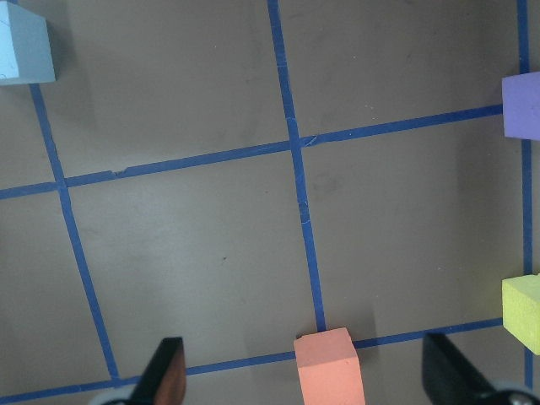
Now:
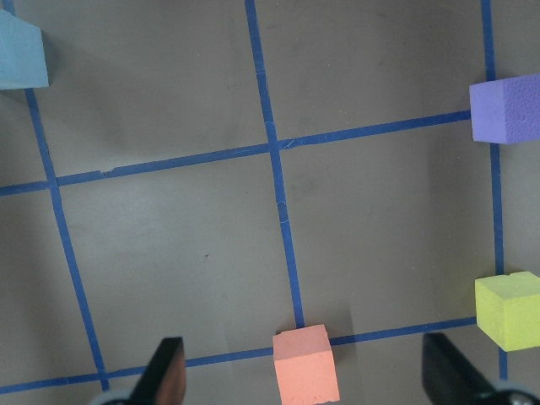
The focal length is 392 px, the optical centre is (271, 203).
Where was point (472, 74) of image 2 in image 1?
[504, 66]
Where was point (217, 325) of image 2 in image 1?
[235, 329]
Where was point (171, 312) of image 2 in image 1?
[188, 317]
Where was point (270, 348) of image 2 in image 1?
[291, 353]
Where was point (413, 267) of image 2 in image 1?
[438, 268]
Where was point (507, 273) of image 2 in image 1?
[535, 273]
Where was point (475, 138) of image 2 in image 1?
[506, 134]
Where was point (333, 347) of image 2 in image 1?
[357, 351]
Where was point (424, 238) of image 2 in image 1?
[451, 238]
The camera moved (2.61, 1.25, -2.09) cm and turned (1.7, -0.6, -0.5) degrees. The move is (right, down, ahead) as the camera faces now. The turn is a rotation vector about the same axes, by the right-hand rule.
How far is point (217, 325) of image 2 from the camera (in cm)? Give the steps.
Same point in image 1: (235, 329)
Lens distortion: small
Without the rotation = (235, 329) rotated by (-1.7, 0.6, 0.5) degrees = (238, 342)
Parallax in x = 238 - 217 = 21 px
Pixels from centre = 238 - 271 = -33 px
Depth = (focal length · move right - pixels from centre · move ahead) / parallax = (392 · 2.61 - (-33) · (-2.09)) / 21 = (1023.12 - 68.97) / 21 = 954.15 / 21 = 45.4 cm
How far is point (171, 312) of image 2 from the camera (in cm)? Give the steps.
Same point in image 1: (188, 317)
Lens distortion: small
Without the rotation = (188, 317) rotated by (-1.7, 0.6, 0.5) degrees = (190, 329)
Parallax in x = 190 - 171 = 19 px
Pixels from centre = 190 - 271 = -81 px
Depth = (focal length · move right - pixels from centre · move ahead) / parallax = (392 · 2.61 - (-81) · (-2.09)) / 19 = (1023.12 - 169.29) / 19 = 853.83 / 19 = 44.9 cm
